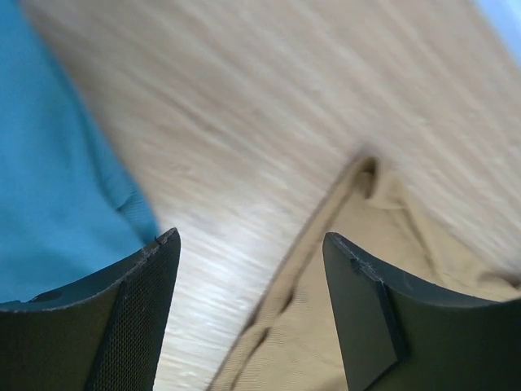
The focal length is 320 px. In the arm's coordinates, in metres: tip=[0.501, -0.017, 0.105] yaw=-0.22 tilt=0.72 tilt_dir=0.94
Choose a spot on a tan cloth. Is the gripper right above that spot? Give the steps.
Tan cloth: at (288, 350)
Where the gripper would land: (214, 195)
Gap right in the image ≈ 0.065 m
Gap up in the image ≈ -0.152 m
Image right, in the arm's axes = (cos(yaw), sin(yaw)) = (cos(-0.22), sin(-0.22)) = (0.976, -0.218)
Image up, in the arm's axes = (-sin(yaw), cos(yaw)) = (0.218, 0.976)
Move = gap right × image right + gap up × image up = 0.065 × (0.976, -0.218) + (-0.152) × (0.218, 0.976) = (0.030, -0.163) m
Goal = tip + move = (0.501, -0.017) + (0.030, -0.163) = (0.531, -0.180) m
Length of the move = √(0.030² + (-0.163)²) = 0.166 m
Lined up (within 0.02 m)? 0.166 ≥ 0.02, so no
